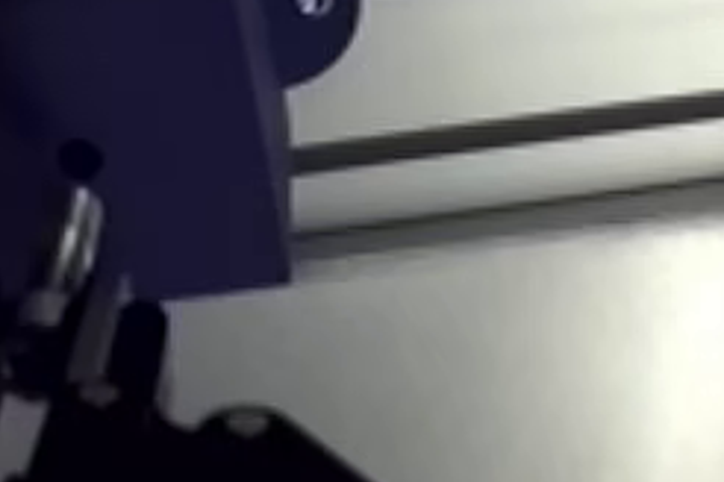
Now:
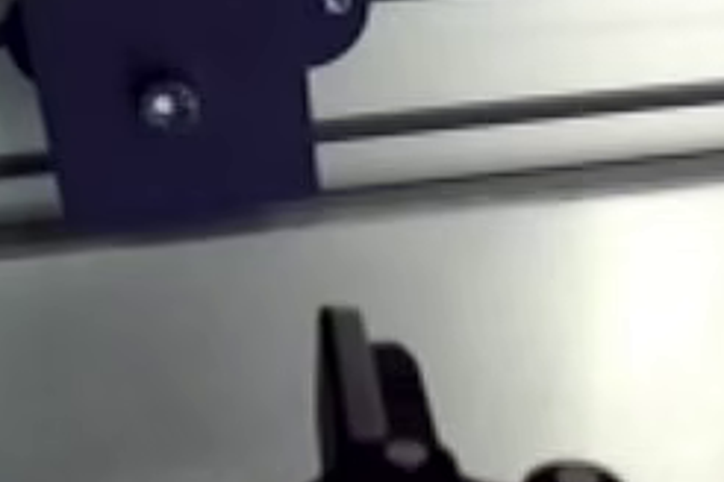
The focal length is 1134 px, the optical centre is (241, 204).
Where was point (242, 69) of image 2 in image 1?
[168, 118]
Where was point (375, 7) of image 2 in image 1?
[367, 2]
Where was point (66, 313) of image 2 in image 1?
hidden
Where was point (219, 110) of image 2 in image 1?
[141, 173]
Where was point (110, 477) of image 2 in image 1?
out of view
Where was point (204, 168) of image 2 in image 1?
[129, 248]
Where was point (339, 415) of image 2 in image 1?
moved
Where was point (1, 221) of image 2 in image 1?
out of view
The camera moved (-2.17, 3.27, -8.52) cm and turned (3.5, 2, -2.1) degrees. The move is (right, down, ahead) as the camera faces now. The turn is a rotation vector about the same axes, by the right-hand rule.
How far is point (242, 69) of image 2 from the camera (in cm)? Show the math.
In image 1: (168, 118)
Lens distortion: small
Corrected for the turn = (168, 118) rotated by (-3.5, -2, 2.1) degrees = (130, 184)
Shift in y = 184 - 69 = 115 px
Pixels from centre = 184 - 204 = -20 px
Depth = (focal length · move down - pixels from centre · move ahead) / shift = (1134 · 3.27 - (-20) · (-8.52)) / 115 = (3708.18 - 170.4) / 115 = 3537.78 / 115 = 30.8 cm
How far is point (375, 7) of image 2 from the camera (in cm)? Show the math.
In image 1: (367, 2)
Lens distortion: small
Corrected for the turn = (367, 2) rotated by (-3.5, -2, 2.1) degrees = (332, 77)
Shift in y = 77 - 7 = 70 px
Pixels from centre = 77 - 204 = -127 px
Depth = (focal length · move down - pixels from centre · move ahead) / shift = (1134 · 3.27 - (-127) · (-8.52)) / 70 = (3708.18 - 1082.04) / 70 = 2626.14 / 70 = 37.5 cm
